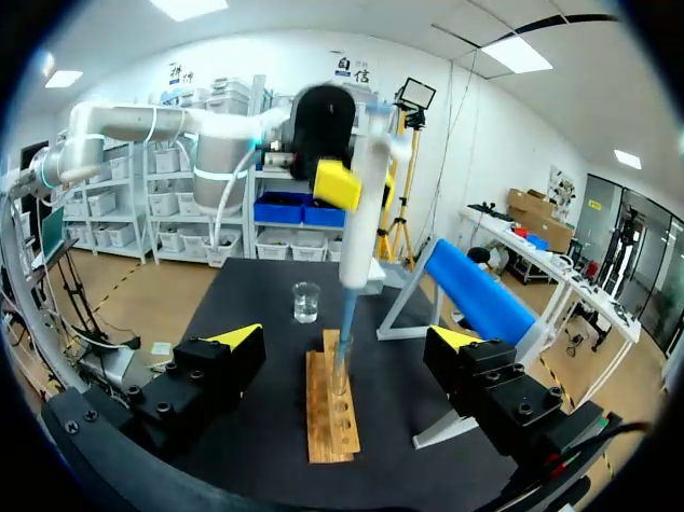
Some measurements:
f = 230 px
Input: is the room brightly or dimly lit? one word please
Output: brightly
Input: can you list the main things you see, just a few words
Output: robot arm, glass beaker, wooden rack, pipette-like tool, shelves with bins, black table
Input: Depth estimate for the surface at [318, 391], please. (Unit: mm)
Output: 362 millimetres.
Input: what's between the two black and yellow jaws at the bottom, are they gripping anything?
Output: no, those jaws are open and aren't gripping anything.
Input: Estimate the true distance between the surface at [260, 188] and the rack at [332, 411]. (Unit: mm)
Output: 2248 millimetres.
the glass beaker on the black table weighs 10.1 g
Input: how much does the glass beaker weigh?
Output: the glass beaker weighs 10.1 g.
